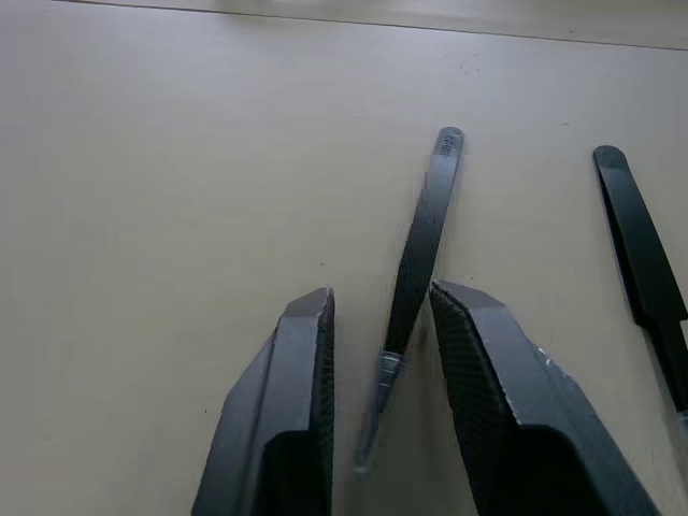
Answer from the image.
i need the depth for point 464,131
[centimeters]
14.7 cm

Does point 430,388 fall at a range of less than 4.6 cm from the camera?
Nope

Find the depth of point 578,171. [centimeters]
13.5 cm

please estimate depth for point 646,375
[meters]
0.101 m

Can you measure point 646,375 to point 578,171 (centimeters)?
6.6 cm

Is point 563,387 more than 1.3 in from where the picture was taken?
Yep

